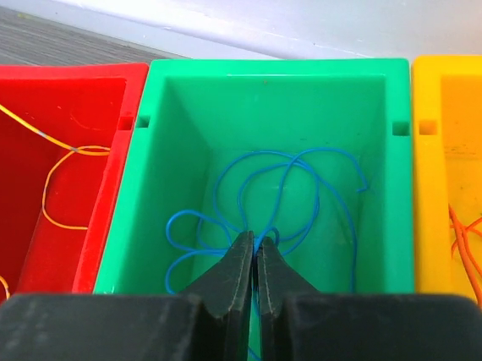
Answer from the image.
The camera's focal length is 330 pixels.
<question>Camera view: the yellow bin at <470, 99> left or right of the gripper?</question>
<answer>Right</answer>
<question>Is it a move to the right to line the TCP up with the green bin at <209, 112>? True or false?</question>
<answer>False</answer>
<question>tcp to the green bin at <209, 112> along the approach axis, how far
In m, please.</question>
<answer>0.070 metres</answer>
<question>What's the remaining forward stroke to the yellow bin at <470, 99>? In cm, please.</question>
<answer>4.8 centimetres</answer>
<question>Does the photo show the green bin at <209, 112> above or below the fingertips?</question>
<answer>Above</answer>
